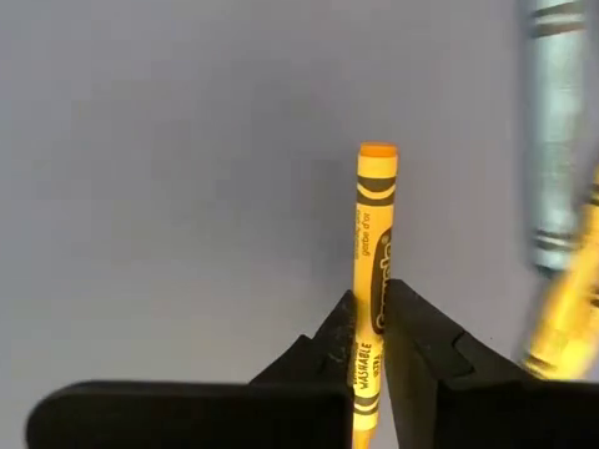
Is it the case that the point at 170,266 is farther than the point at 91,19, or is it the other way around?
the point at 170,266

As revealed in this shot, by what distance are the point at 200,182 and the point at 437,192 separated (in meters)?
0.07

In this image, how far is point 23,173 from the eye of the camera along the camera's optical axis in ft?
0.32

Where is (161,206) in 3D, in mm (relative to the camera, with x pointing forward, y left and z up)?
(103, 35, 5)

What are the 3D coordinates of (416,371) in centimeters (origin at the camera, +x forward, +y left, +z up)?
(6.3, -1.9, -2.3)

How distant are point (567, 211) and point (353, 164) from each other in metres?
0.07

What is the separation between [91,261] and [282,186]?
0.05 meters

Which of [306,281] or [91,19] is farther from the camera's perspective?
[306,281]

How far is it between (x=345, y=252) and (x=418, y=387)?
0.186ft

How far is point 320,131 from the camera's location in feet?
0.34

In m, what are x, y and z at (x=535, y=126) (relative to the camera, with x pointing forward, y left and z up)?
(0.111, -0.066, 0.028)

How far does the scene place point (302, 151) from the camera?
104 millimetres

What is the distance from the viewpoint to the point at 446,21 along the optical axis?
3.84 inches

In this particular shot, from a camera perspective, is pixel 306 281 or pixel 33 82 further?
pixel 306 281

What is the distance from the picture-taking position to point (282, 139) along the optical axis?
102 millimetres

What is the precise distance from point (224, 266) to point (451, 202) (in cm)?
6.7

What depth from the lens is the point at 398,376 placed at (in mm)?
73

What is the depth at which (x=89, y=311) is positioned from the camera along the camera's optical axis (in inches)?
4.34

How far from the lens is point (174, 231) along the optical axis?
106mm

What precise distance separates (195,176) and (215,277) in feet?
0.09

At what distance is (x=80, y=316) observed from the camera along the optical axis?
0.11m
